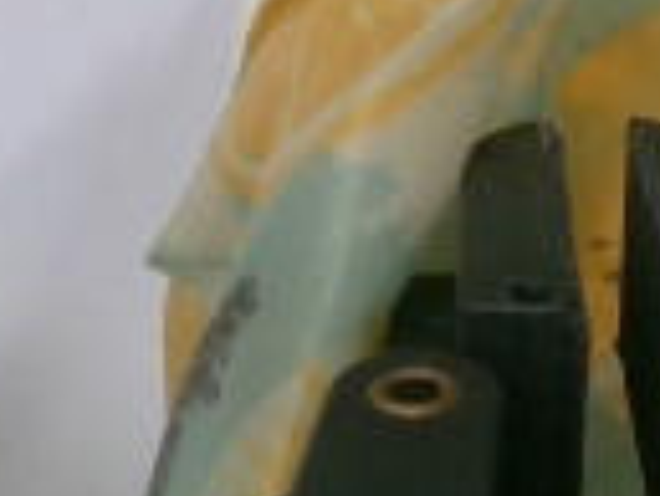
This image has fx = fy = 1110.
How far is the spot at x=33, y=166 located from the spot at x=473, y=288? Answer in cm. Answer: My estimate is 12.3 cm.
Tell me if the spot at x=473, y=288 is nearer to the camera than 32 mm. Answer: no
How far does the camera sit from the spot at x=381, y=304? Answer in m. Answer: The spot at x=381, y=304 sits about 0.092 m away.
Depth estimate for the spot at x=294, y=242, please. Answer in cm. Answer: Roughly 9.4 cm from the viewpoint.
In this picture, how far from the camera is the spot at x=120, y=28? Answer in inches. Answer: Maybe 7.6 in.
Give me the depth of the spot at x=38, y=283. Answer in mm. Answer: 179 mm, roughly.
